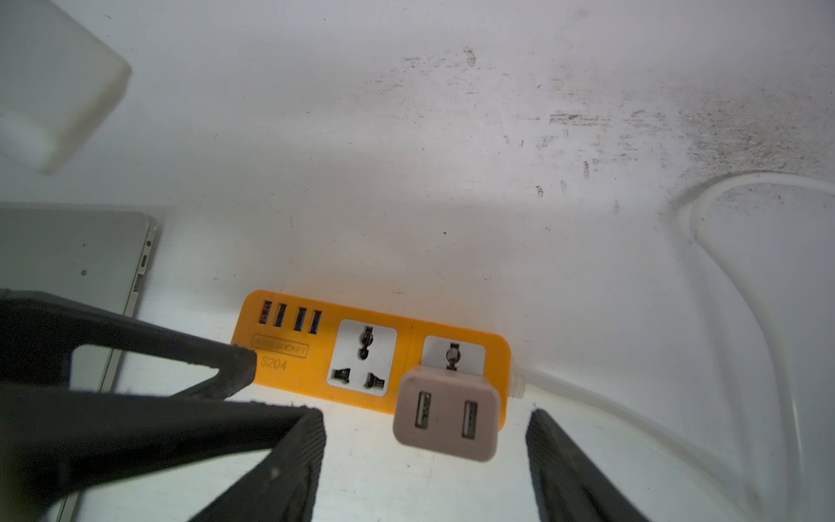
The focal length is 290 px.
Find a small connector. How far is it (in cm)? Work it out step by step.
Location: (448, 414)
Opposite edges: (397, 401), (498, 422)
Apparent size = √((498 − 397)² + (422 − 401)²) = 103 px
Physical size ≈ 4.0 cm
Distance = focal length × physical size ÷ apparent size = 290 × 4.0 ÷ 103 = 11.3 cm
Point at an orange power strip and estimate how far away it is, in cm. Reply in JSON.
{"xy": [335, 352], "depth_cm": 16.5}
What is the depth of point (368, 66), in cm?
26.0
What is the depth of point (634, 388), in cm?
18.2
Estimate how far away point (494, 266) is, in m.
0.206
